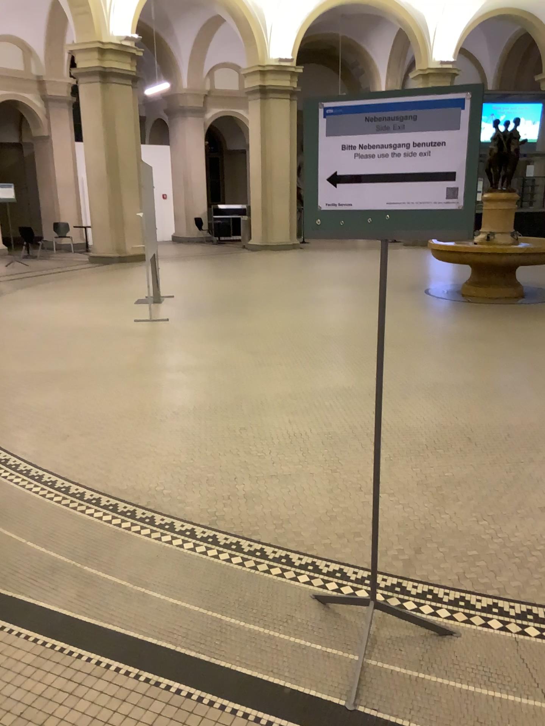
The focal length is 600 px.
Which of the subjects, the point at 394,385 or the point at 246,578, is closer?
the point at 246,578

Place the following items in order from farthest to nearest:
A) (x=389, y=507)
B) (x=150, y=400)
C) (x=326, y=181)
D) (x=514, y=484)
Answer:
(x=150, y=400) > (x=514, y=484) > (x=389, y=507) > (x=326, y=181)

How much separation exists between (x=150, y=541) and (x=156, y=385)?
2.24 m

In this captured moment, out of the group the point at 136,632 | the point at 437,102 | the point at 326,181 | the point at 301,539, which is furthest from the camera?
the point at 301,539

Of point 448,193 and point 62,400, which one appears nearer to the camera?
point 448,193

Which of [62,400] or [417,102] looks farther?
[62,400]

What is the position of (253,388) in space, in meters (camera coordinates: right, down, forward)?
(-0.15, 0.27, 4.78)

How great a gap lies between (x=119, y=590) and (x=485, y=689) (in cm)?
140

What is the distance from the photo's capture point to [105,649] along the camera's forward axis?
2096 mm

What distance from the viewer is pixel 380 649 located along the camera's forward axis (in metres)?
2.10

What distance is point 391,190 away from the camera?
5.66 ft

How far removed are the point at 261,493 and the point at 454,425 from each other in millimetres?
1590

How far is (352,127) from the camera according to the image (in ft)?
5.64

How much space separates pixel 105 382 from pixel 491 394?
309cm

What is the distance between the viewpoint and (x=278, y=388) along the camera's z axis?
15.7 feet

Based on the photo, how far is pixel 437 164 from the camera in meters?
1.66

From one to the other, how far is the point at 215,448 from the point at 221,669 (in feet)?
5.97

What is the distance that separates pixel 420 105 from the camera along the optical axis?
1653 millimetres

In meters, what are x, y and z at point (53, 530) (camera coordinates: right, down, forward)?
(-1.04, 0.84, 2.88)

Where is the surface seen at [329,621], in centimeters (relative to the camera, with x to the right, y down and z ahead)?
(21, 98, 223)

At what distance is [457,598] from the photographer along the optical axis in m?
2.34

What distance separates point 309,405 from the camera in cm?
443

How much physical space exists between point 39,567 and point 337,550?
130 cm
